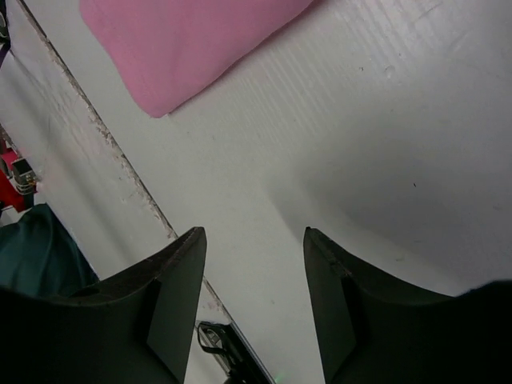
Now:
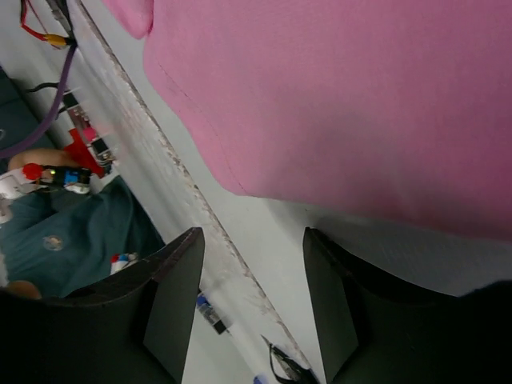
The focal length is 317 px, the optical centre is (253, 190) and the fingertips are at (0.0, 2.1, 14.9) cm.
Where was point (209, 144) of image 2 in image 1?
[129, 72]
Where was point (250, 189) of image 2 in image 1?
[164, 96]
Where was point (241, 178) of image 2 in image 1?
[154, 87]
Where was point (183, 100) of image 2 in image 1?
[109, 31]
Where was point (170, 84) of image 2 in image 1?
[99, 15]
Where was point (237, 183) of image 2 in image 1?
[151, 93]
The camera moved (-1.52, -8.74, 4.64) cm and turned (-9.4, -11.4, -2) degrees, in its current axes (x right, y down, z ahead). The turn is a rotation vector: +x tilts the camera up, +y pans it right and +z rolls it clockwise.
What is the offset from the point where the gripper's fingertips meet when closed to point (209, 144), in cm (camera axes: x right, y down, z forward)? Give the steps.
Same point in image 1: (129, 72)
Lens distortion: small
Corrected for the turn = (129, 72) rotated by (9.4, 11.4, 2) degrees = (196, 14)
Disparity in y = 14 - 144 = -130 px
Pixels from centre = 14 - 190 = -176 px
Depth = (focal length * move down - pixels from centre * move ahead) / disparity = (317 * (-8.74) - (-176) * 4.64) / (-130) = (-2770.58 - (-816.64)) / (-130) = -1953.94 / (-130) = 15.0 cm
Right of the camera = (x - centre x) * depth / focal length = (209 - 253) * 15.0 / 317 = -2.1 cm
Down from the camera = (y - centre y) * depth / focal length = (144 - 190) * 15.0 / 317 = -2.2 cm
Offset = (right, down, depth) - fingertips = (-2.1, -2.2, 15.0) - (0.0, 2.1, 14.9) = (-2.1, -4.3, 0.1) cm
Between the fingers? no
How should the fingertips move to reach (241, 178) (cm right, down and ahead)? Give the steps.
Same point in image 1: (154, 87)
Lens distortion: small
Corrected for the turn = (154, 87) rotated by (9.4, 11.4, 2) degrees = (220, 29)
Disparity in y = 29 - 178 = -149 px
Pixels from centre = 29 - 190 = -161 px
Depth = (focal length * move down - pixels from centre * move ahead) / disparity = (317 * (-8.74) - (-161) * 4.64) / (-149) = (-2770.58 - (-747.04)) / (-149) = -2023.54 / (-149) = 13.6 cm
Right of the camera = (x - centre x) * depth / focal length = (241 - 253) * 13.6 / 317 = -0.5 cm
Down from the camera = (y - centre y) * depth / focal length = (178 - 190) * 13.6 / 317 = -0.5 cm
Offset = (right, down, depth) - fingertips = (-0.5, -0.5, 13.6) - (0.0, 2.1, 14.9) = (-0.5, -2.6, -1.3) cm
Between the fingers? no
